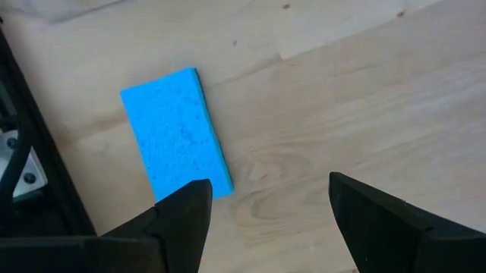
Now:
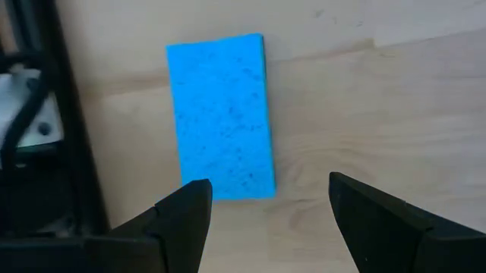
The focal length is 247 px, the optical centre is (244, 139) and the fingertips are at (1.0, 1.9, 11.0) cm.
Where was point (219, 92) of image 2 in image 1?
[170, 118]
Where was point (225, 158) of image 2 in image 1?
[185, 170]
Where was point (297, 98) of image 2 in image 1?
[234, 111]
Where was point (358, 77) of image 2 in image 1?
[276, 85]
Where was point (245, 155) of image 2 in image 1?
[201, 165]
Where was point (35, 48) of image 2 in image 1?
[10, 114]
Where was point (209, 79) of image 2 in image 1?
[160, 110]
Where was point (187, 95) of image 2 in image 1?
[145, 126]
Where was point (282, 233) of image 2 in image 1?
[247, 223]
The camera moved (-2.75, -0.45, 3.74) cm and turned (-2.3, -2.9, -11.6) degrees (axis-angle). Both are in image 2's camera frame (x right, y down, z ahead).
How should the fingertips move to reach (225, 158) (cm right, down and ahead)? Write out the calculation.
Match in image 1: (185, 170)
Lens distortion: small
With the camera's turn undone = (185, 170) rotated by (2.3, 2.9, 11.6) degrees = (194, 149)
Parallax in x = 194 - 225 = -31 px
Pixels from centre = 194 - 244 = -50 px
Depth = (focal length * move right - pixels from centre * move ahead) / parallax = (247 * (-2.75) - (-50) * 3.74) / (-31) = (-679.25 - (-187)) / (-31) = -492.25 / (-31) = 15.9 cm
Right of the camera = (x - centre x) * depth / focal length = (225 - 244) * 15.9 / 247 = -1.2 cm
Down from the camera = (y - centre y) * depth / focal length = (158 - 139) * 15.9 / 247 = 1.2 cm
Offset = (right, down, depth) - fingertips = (-1.2, 1.2, 15.9) - (1.0, 1.9, 11.0) = (-2.2, -0.7, 4.9) cm
Between the fingers? no
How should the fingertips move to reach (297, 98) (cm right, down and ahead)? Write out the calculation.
Match in image 1: (234, 111)
Lens distortion: small
With the camera's turn undone = (234, 111) rotated by (2.3, 2.9, 11.6) degrees = (253, 101)
Parallax in x = 253 - 297 = -44 px
Pixels from centre = 253 - 244 = 9 px
Depth = (focal length * move right - pixels from centre * move ahead) / parallax = (247 * (-2.75) - 9 * 3.74) / (-44) = (-679.25 - 33.66) / (-44) = -712.91 / (-44) = 16.2 cm
Right of the camera = (x - centre x) * depth / focal length = (297 - 244) * 16.2 / 247 = 3.5 cm
Down from the camera = (y - centre y) * depth / focal length = (98 - 139) * 16.2 / 247 = -2.7 cm
Offset = (right, down, depth) - fingertips = (3.5, -2.7, 16.2) - (1.0, 1.9, 11.0) = (2.5, -4.6, 5.2) cm
Between the fingers? no
